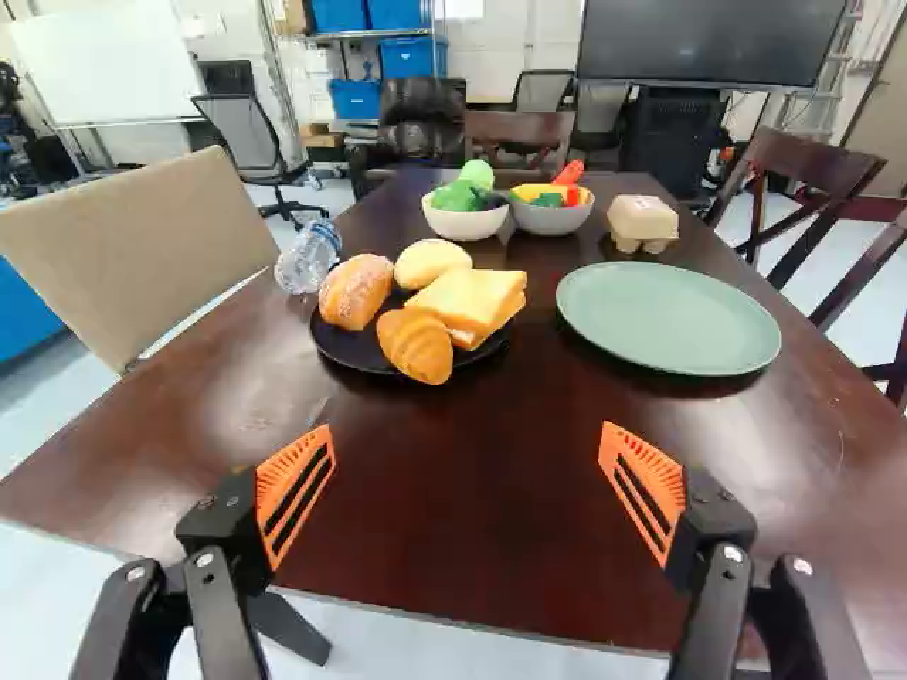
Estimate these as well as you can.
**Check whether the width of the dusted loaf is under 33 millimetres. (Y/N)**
N.

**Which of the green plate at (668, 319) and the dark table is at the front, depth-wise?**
The dark table.

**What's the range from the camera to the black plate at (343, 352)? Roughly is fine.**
368 millimetres.

